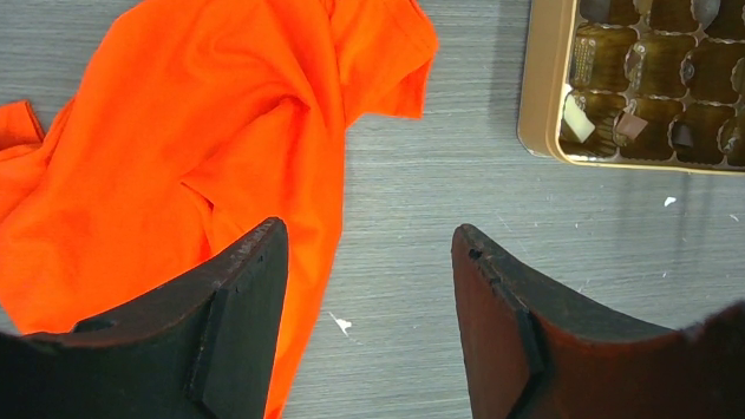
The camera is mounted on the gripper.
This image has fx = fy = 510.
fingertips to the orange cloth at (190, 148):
22.1 cm
